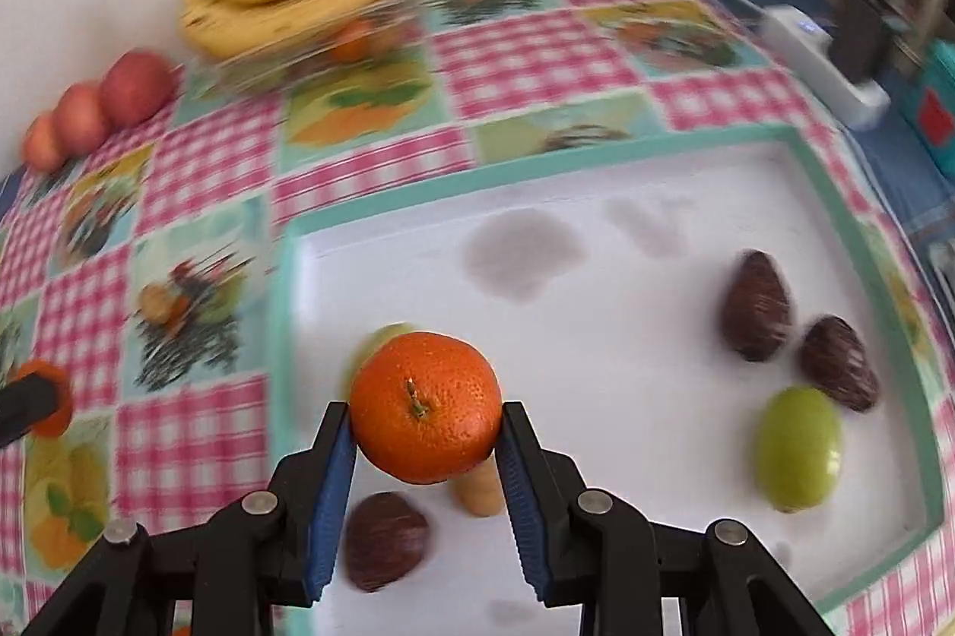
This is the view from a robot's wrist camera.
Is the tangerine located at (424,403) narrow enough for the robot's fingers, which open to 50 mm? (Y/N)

Y

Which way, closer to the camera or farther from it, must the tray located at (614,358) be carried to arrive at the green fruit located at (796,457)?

Closer

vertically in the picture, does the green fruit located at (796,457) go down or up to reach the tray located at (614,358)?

Up

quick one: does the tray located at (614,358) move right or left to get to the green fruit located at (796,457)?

Right

